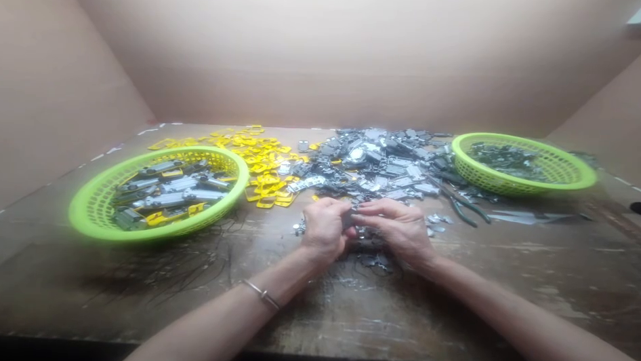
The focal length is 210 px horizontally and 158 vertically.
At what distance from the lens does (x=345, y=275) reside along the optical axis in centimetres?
29.6

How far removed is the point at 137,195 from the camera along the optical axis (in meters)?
0.327

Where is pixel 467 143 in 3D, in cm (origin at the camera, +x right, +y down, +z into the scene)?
(34.8, -11.8, 48.9)

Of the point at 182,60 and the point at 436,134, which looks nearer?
the point at 182,60

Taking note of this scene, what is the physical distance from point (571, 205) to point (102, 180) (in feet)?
2.680

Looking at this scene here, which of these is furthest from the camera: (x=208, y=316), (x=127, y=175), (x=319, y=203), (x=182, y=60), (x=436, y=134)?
(x=436, y=134)

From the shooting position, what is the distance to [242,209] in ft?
1.256

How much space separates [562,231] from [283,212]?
0.464 meters

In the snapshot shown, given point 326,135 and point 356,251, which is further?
point 326,135

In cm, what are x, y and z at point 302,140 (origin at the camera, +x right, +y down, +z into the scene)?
(-5.0, -14.9, 57.5)

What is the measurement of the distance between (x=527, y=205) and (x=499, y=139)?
0.205m

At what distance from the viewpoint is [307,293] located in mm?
277

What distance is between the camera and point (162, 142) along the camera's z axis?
0.552 metres

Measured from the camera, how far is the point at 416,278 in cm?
29.3

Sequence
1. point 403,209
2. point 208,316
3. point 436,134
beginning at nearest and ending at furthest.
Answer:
point 208,316 < point 403,209 < point 436,134

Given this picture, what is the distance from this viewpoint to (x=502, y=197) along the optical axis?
41.4 cm

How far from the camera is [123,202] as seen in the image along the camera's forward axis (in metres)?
0.326

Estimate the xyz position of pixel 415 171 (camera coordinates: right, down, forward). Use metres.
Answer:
(0.192, -0.025, 0.429)

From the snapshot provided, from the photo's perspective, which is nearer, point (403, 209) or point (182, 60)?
point (403, 209)

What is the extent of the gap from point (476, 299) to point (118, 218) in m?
0.455

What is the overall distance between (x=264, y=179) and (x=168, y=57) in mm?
498

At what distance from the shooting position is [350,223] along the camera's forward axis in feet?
1.013

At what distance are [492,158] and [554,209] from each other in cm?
16.1
